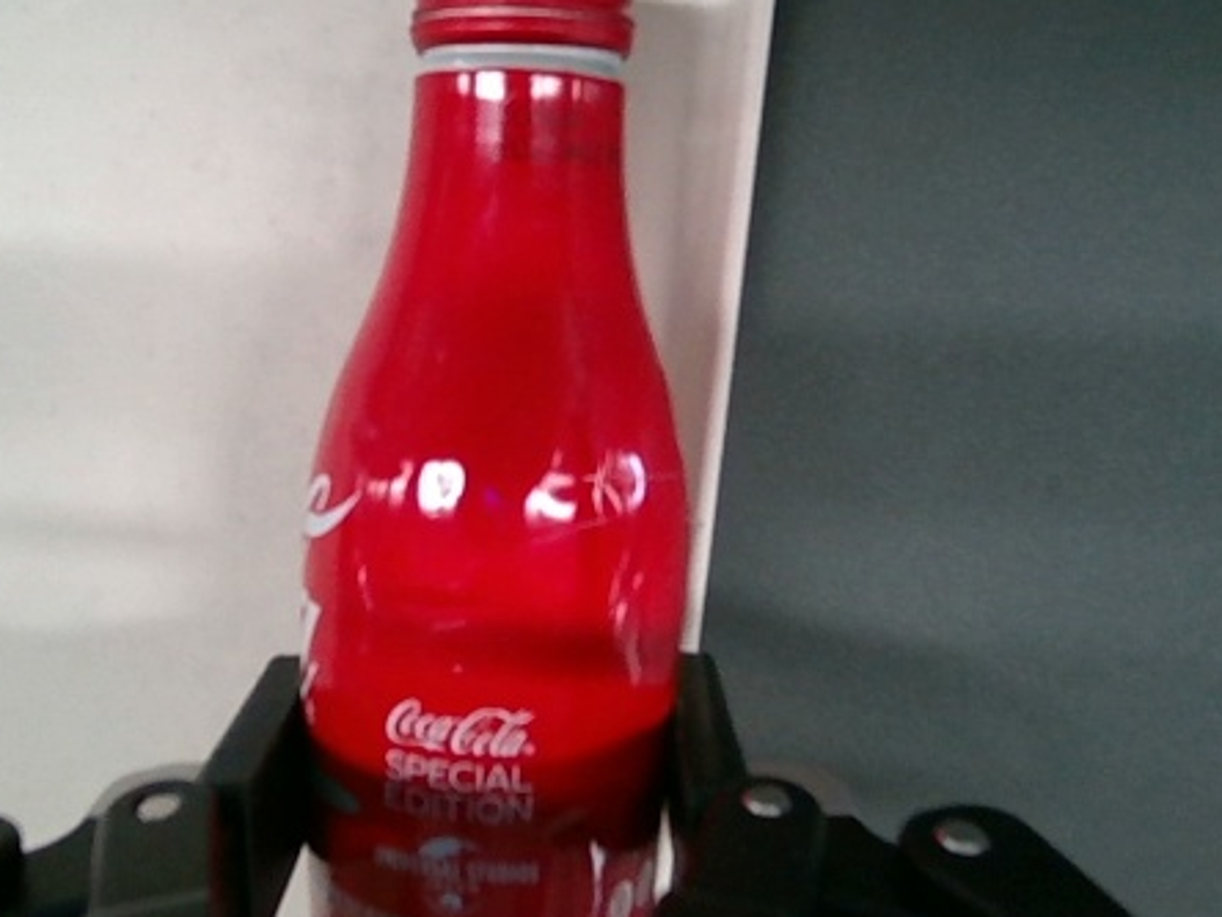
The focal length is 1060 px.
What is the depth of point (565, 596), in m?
0.116
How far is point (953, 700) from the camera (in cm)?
19.6
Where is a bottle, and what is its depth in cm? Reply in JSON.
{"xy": [496, 519], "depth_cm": 11.5}
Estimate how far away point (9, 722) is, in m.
0.188
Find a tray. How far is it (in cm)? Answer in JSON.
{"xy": [31, 64], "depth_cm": 17.5}
